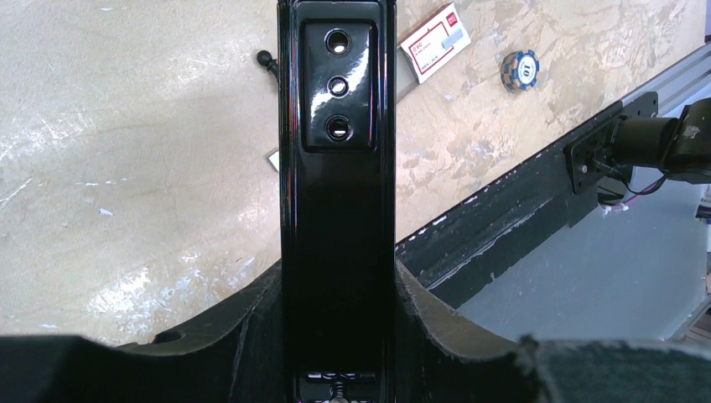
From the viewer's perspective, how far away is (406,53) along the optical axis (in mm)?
302

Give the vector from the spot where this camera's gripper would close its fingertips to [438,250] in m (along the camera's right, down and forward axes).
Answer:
(0.088, 0.024, 0.229)

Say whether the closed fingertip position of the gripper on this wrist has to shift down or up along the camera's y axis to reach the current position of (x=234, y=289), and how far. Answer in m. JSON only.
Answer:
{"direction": "down", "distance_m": 0.043}

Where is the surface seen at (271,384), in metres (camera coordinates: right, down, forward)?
(-0.024, 0.047, 0.094)

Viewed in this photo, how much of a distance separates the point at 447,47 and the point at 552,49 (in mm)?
166

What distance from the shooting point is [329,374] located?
11.1 cm

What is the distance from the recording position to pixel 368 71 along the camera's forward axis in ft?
0.334

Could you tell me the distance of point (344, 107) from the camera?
0.103 metres

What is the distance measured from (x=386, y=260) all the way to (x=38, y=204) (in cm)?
23.0

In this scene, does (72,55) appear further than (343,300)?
Yes

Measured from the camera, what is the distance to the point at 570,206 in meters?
0.469

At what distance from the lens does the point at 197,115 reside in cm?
24.7

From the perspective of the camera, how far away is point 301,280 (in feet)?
0.356

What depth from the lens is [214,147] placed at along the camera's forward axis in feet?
0.841

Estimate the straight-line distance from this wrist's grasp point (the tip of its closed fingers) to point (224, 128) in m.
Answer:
0.161

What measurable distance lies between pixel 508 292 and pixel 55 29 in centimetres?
47.8

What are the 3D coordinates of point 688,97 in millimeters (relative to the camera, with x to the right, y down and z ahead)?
(521, -170, 567)

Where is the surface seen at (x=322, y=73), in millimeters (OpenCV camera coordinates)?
(-11, -37, 101)

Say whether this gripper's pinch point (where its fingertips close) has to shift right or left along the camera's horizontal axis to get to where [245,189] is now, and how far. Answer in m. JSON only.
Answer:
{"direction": "left", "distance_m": 0.080}

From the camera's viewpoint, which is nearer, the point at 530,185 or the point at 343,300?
the point at 343,300

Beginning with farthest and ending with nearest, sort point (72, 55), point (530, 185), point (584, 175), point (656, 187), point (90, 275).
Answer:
point (656, 187), point (584, 175), point (530, 185), point (90, 275), point (72, 55)

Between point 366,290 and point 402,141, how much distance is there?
24.0cm

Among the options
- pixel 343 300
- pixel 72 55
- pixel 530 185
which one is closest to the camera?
pixel 343 300

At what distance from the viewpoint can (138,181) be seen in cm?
23.9

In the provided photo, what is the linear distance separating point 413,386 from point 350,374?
0.045 metres

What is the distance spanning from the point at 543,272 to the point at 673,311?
47.3cm
